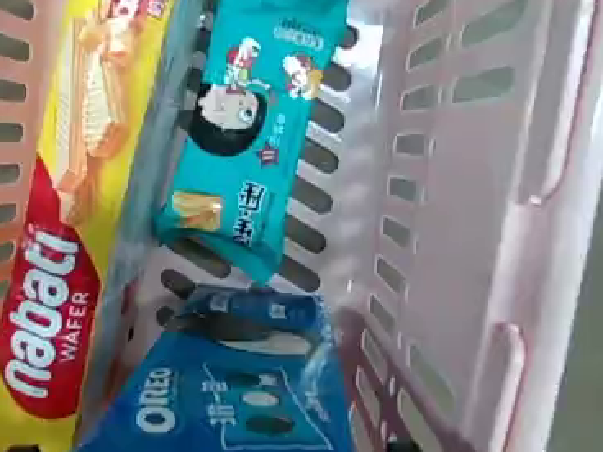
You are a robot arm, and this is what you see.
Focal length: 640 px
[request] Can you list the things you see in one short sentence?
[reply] I see a yellow and red Nabati wafer package, a teal snack packet, a blue Oreo package and slotted plastic baskets.
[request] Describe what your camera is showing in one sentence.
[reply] I am looking down at slotted plastic baskets holding packaged snacks, with a teal packet and a blue Oreo package in a pale pink basket and a yellow and red Nabati wafer package to the left.
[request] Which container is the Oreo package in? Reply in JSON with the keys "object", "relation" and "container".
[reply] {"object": "Oreo package", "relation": "in", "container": "pale pink plastic basket"}
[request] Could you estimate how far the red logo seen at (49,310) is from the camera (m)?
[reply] 0.19 meters
